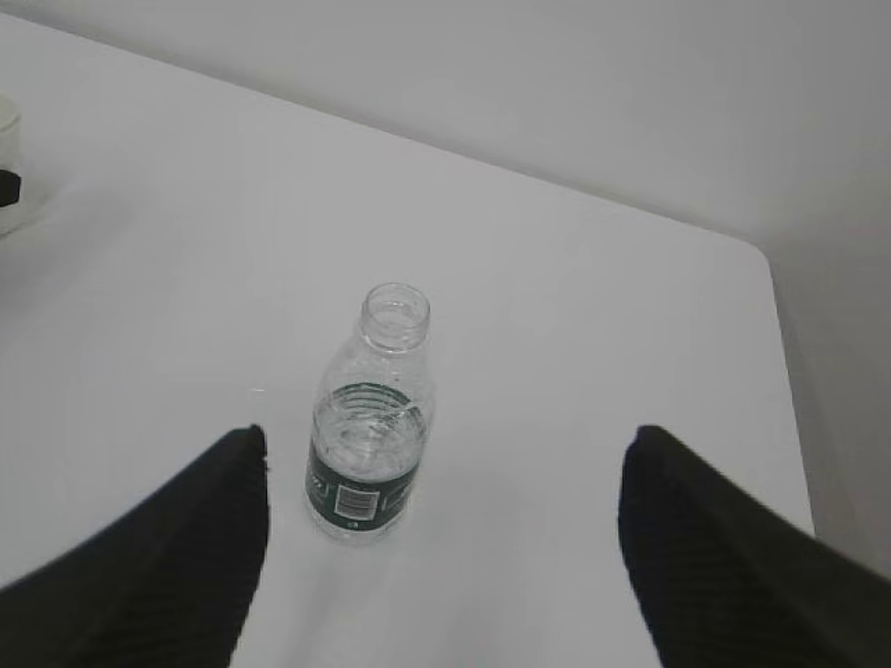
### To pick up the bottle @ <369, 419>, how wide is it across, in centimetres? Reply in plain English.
The estimated width of the bottle @ <369, 419> is 5.7 centimetres.

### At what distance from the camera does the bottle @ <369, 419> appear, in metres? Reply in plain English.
From the viewpoint of this photo, the bottle @ <369, 419> is 0.316 metres away.

